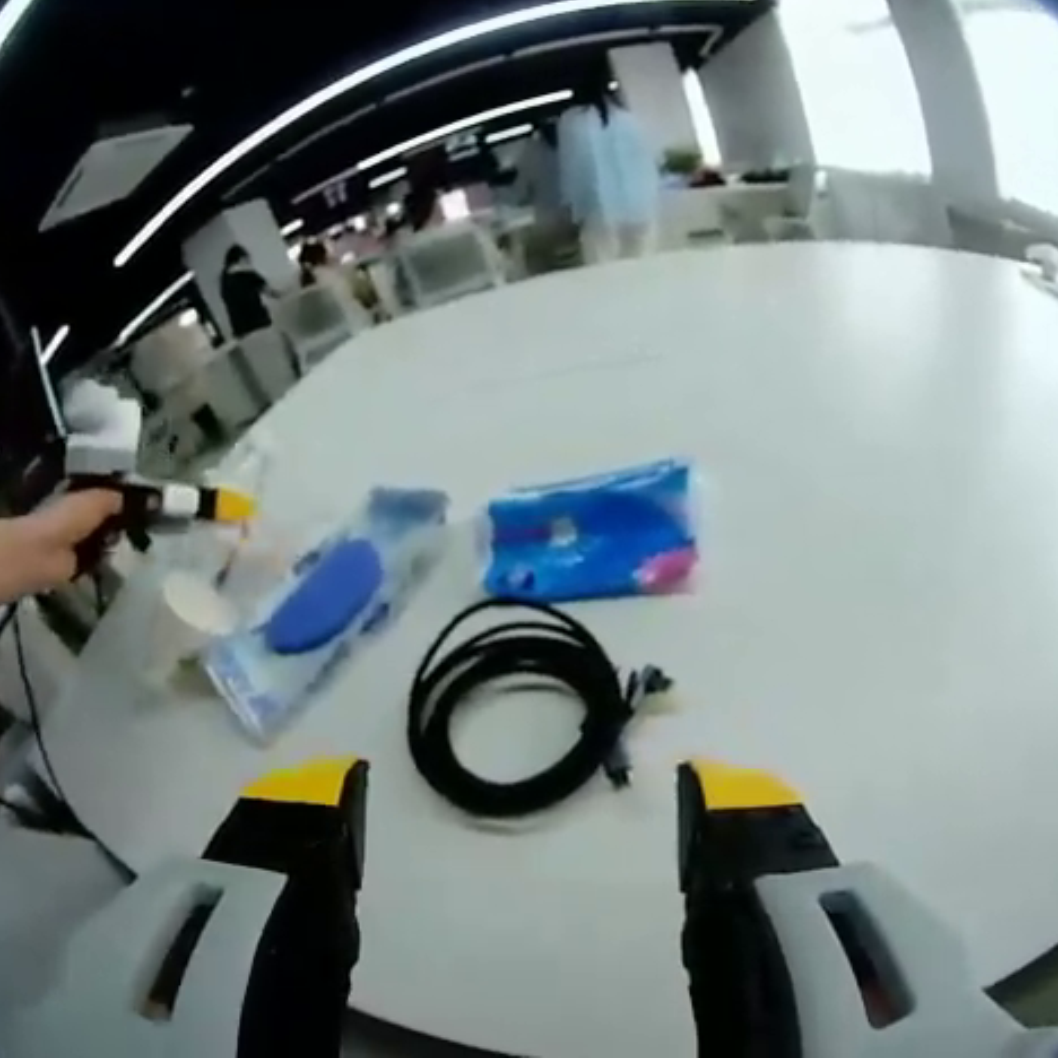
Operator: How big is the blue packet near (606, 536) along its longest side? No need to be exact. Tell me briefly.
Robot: Roughly 12 centimetres at its longest.
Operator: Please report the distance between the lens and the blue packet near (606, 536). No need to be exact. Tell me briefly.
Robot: The depth is 29 centimetres.
